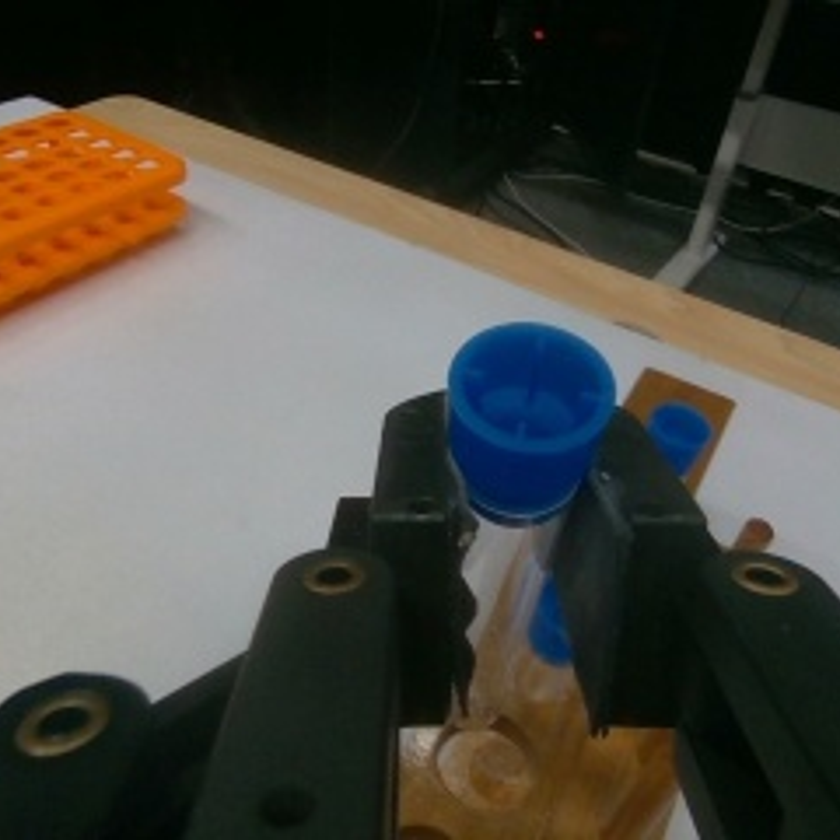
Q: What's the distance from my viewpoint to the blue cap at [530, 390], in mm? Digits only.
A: 88
